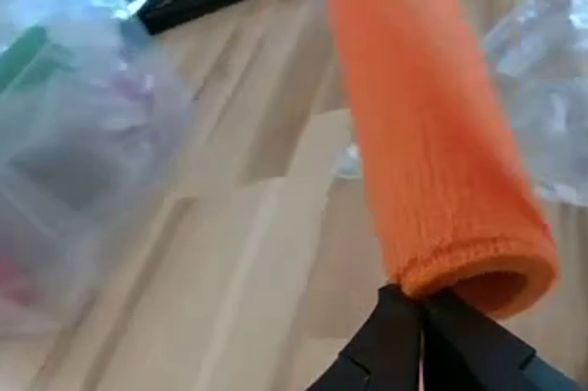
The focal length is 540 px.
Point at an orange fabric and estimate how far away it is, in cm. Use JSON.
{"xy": [463, 234], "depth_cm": 10.8}
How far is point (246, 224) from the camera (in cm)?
31.9
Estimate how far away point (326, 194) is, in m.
0.305
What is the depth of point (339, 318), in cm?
24.5
